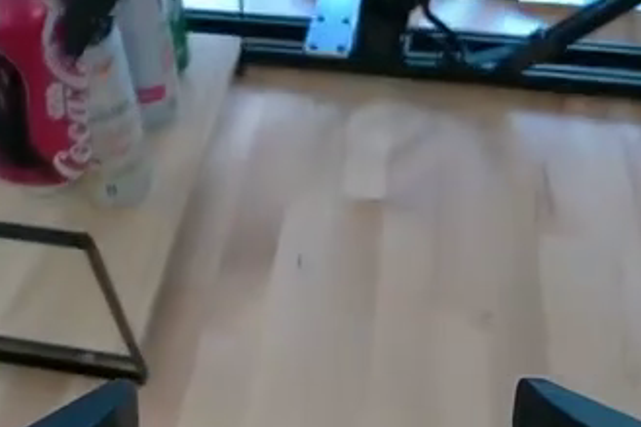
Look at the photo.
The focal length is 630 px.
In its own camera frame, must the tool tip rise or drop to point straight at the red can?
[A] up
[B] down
[A]
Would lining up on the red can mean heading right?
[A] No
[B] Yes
[A]
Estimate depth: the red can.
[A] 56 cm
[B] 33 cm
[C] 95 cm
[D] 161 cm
[B]
